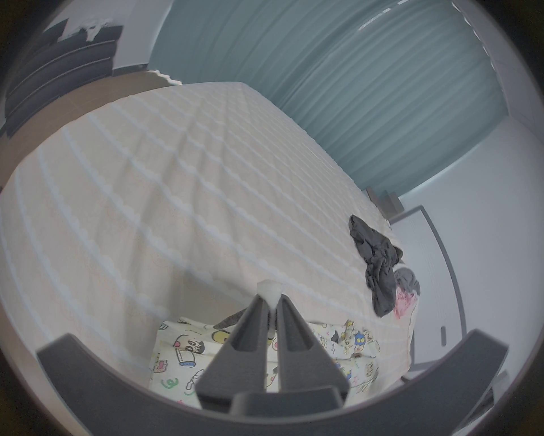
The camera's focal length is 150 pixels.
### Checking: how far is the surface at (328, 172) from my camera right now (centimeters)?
82.5cm

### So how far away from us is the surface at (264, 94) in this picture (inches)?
42.5in

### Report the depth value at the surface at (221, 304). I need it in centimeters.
20.1cm

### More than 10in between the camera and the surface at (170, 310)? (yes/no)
no

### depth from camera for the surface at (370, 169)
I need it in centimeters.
135.3cm

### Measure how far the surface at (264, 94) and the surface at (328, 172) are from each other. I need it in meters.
0.959m

